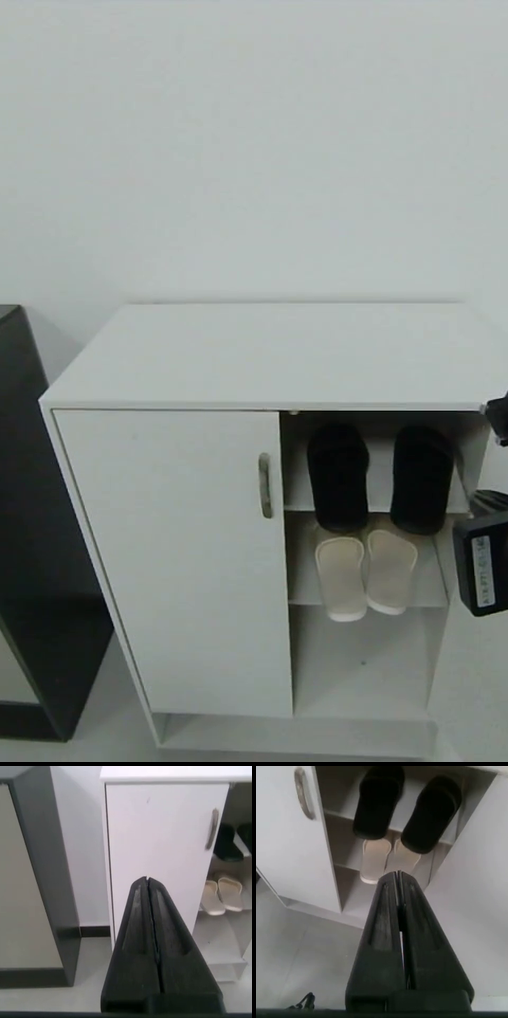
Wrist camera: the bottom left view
1. Is the closed door at x=161, y=850 more than 22 centimeters from where the picture was taken?
Yes.
2. What's the z-distance of the surface at x=18, y=912 from the camera? Answer in centimeters. No need to be exact.
64
3. Would the surface at x=178, y=810 be farther from the viewpoint than the surface at x=105, y=874?
No.
4. Which of the two, the surface at x=94, y=906 or the surface at x=116, y=860, is further from the camera?
surface at x=94, y=906
5. Give me the depth of the surface at x=22, y=830. Answer in centimeters. No need to be exact.
49
6. Depth reading at the surface at x=171, y=874? Answer in centimeters. No need to be exact.
57
7. Say how far the closed door at x=161, y=850 is from the surface at x=94, y=906. Answer in centimeters. No need to be exact.
53
